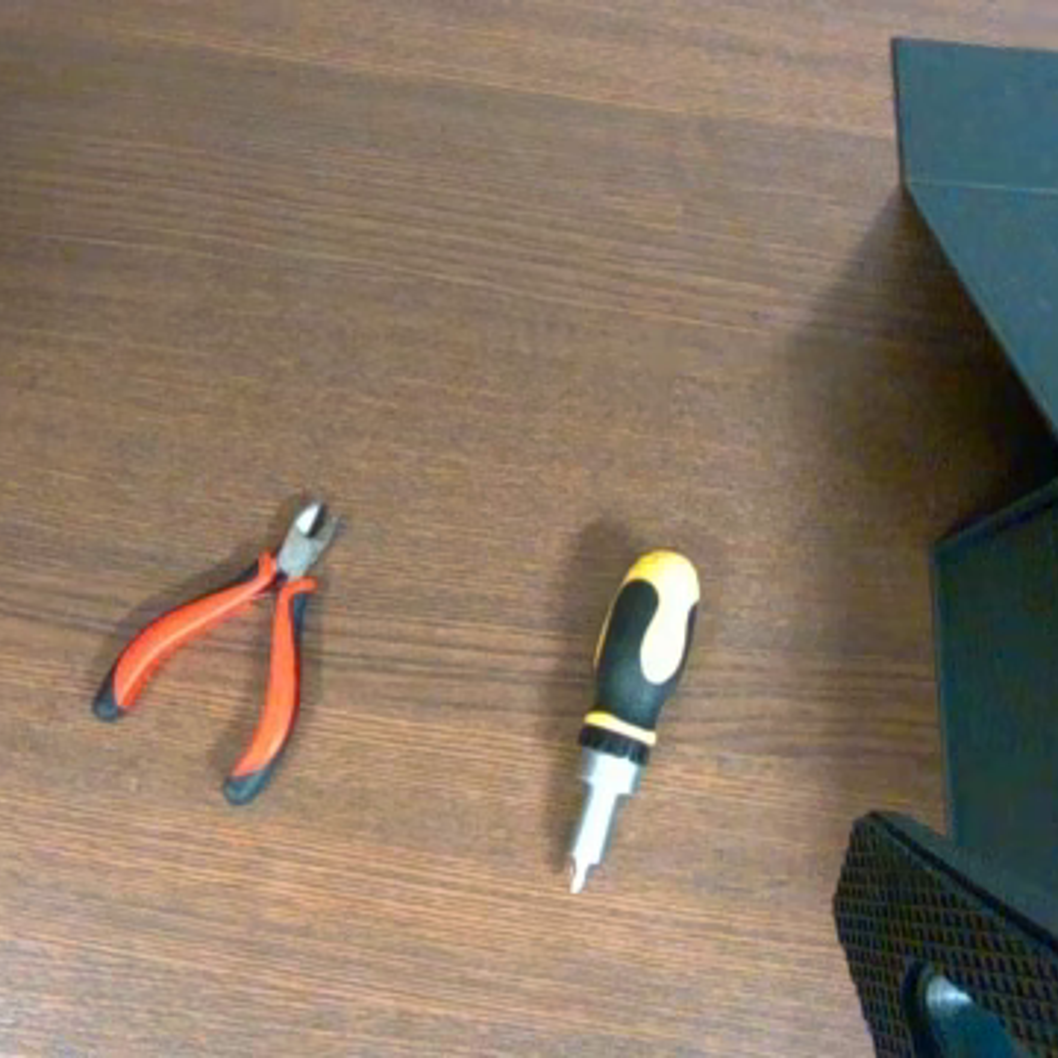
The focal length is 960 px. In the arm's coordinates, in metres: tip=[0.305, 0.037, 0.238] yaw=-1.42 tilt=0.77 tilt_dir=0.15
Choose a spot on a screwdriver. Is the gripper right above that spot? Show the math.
Screwdriver: pixel (645, 636)
Going straight down, the gripper lands at: (388, 846)
Offset right in the image ≈ 0.086 m
Offset up in the image ≈ 0.069 m
Image right, in the arm's axes = (cos(yaw), sin(yaw)) = (cos(-1.42), sin(-1.42)) = (0.150, -0.989)
Image up, in the arm's axes = (-sin(yaw), cos(yaw)) = (0.989, 0.150)
Move = offset right * image right + offset up * image up = 0.086 * (0.150, -0.989) + 0.069 * (0.989, 0.150) = (0.081, -0.075) m
Target = tip + move = (0.305, 0.037) + (0.081, -0.075) = (0.386, -0.038) m
Distance to move = sqrt(0.081^2 + (-0.075)^2) = 0.110 m
Lined up (within 0.02 m)? 0.110 >= 0.02, so no
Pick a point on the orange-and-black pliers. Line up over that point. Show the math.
Orange-and-black pliers: pixel (280, 571)
Going straight down, the gripper lands at: (388, 846)
Offset right in the image ≈ -0.040 m
Offset up in the image ≈ 0.095 m
Image right, in the arm's axes = (cos(yaw), sin(yaw)) = (cos(-1.42), sin(-1.42)) = (0.150, -0.989)
Image up, in the arm's axes = (-sin(yaw), cos(yaw)) = (0.989, 0.150)
Move = offset right * image right + offset up * image up = -0.040 * (0.150, -0.989) + 0.095 * (0.989, 0.150) = (0.088, 0.054) m
Target = tip + move = (0.305, 0.037) + (0.088, 0.054) = (0.393, 0.091) m
Distance to move = sqrt(0.088^2 + 0.054^2) = 0.103 m
Lined up already (within 0.02 m)? 0.103 >= 0.02, so no
